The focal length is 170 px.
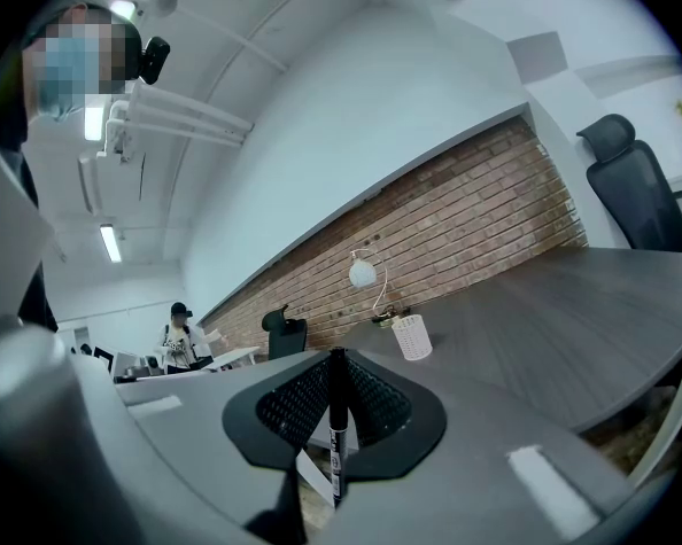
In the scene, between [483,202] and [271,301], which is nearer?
[483,202]

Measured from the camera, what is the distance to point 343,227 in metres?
1.09

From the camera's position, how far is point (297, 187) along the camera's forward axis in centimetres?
107.9

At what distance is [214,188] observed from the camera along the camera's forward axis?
1.84 m

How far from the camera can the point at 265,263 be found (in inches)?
53.58

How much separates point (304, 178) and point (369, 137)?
482 mm

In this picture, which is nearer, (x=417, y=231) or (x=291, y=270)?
(x=417, y=231)

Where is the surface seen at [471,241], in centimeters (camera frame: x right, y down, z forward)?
(63.6, -14.8, 72.0)

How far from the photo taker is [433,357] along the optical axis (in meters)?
0.39

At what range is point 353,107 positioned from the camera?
78.8 centimetres

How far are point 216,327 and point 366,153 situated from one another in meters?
3.49

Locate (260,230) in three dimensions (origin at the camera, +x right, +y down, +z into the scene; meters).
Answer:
(-0.680, -0.354, 1.355)

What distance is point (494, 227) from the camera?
65.0 cm

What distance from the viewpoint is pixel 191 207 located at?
2.20m

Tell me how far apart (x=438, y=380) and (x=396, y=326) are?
19.3 cm

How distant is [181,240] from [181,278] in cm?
110.5

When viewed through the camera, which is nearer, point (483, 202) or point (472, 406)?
point (472, 406)
